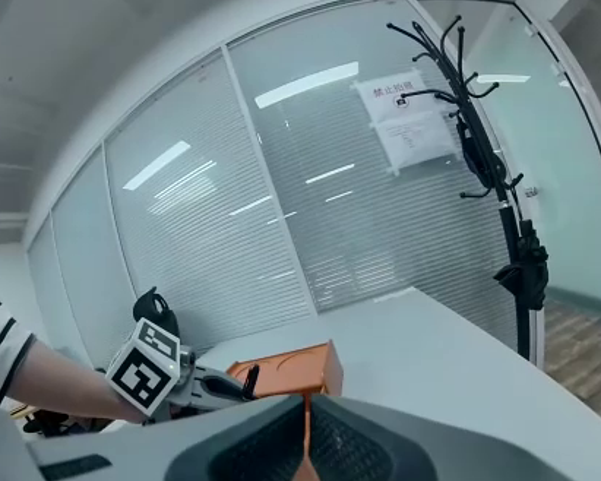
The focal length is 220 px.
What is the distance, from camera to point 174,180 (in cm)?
116.5

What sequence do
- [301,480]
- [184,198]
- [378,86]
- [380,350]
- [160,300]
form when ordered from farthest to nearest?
[184,198] → [160,300] → [378,86] → [380,350] → [301,480]

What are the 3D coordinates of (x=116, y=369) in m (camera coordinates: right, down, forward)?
(-0.200, 0.127, 0.170)

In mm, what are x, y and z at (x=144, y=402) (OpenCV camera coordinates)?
(-173, 166, 168)

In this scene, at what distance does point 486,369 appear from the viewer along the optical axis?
244 mm

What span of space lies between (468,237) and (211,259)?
4.040 feet

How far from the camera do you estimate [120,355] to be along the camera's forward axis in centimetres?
17.4

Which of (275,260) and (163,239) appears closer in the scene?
(275,260)

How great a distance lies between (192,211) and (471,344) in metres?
1.26

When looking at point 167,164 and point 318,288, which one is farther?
point 167,164

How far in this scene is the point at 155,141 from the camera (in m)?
1.22

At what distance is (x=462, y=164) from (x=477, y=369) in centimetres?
93.2

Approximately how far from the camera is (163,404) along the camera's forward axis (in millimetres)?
178

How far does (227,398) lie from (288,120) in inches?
44.32

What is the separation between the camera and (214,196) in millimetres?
1101

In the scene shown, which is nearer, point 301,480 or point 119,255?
point 301,480

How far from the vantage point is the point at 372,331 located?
581mm

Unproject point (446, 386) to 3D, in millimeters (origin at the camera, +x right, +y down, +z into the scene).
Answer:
(227, 214, 251)

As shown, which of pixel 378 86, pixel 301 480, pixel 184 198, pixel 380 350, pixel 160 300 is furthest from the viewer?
pixel 184 198

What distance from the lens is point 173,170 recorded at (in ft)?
3.84

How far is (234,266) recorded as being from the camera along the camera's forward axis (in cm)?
106.1

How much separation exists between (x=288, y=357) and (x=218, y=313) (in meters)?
0.79

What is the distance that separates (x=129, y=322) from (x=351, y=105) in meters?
1.82
